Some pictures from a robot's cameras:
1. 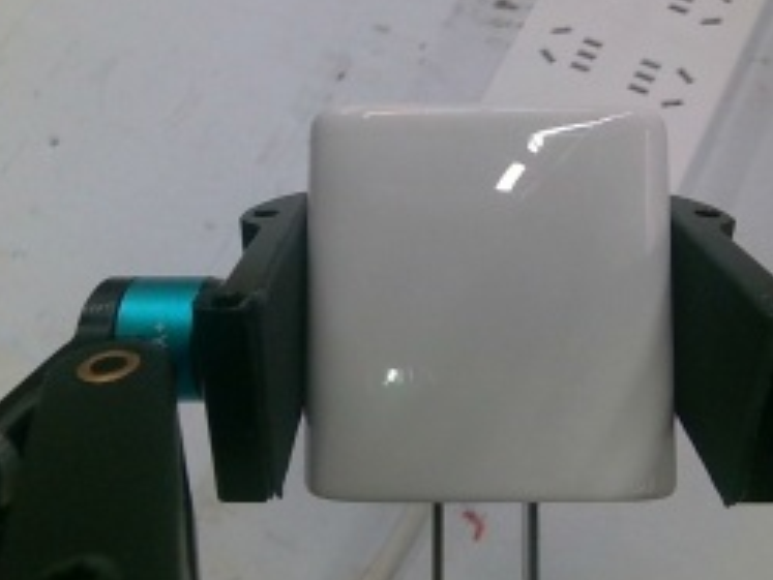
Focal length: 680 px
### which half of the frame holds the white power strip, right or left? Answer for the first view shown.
right

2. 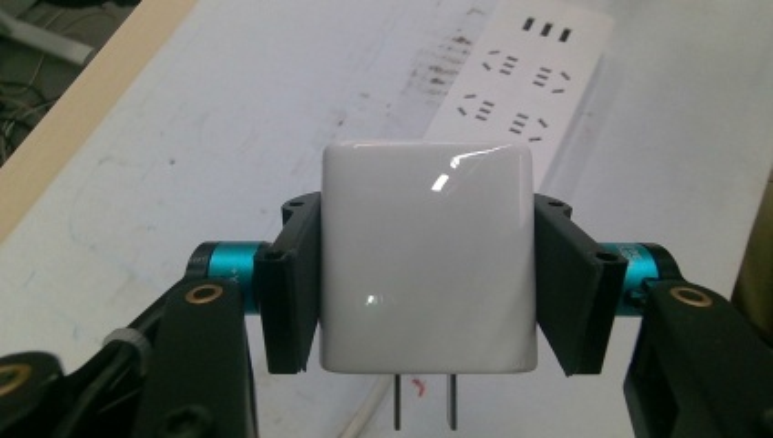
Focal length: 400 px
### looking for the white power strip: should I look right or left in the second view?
right

